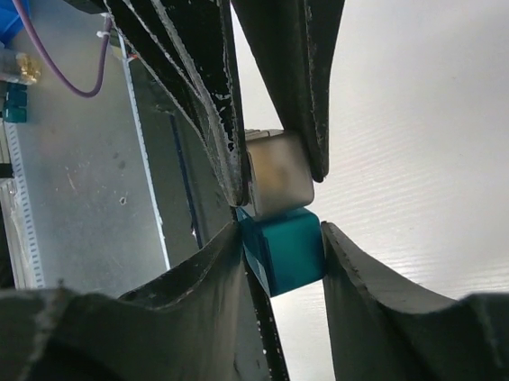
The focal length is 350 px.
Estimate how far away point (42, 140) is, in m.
0.608
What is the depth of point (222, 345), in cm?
9.4
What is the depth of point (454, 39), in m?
0.278
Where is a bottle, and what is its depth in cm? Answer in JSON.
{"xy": [13, 66], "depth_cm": 57.4}
